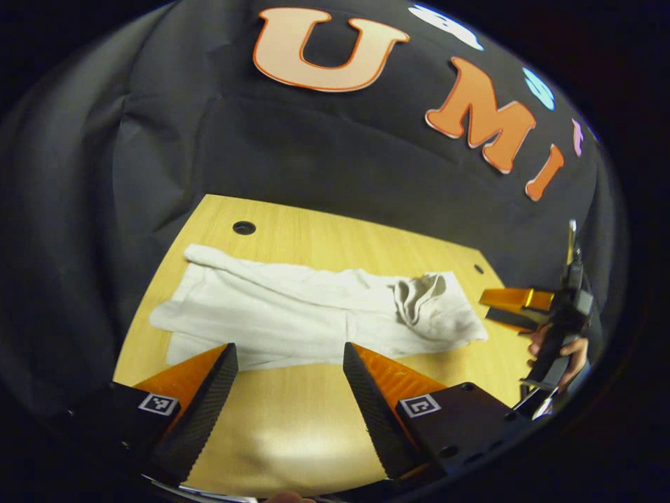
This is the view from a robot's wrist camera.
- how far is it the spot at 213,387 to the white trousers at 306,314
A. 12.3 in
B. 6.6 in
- A
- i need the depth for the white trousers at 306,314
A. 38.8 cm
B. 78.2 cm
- A
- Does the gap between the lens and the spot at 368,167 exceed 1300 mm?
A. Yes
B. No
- B
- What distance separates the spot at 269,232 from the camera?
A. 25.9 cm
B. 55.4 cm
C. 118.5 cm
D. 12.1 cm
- B
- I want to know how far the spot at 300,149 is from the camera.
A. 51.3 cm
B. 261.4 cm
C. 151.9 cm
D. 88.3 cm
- A
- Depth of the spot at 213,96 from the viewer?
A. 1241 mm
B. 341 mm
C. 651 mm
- B
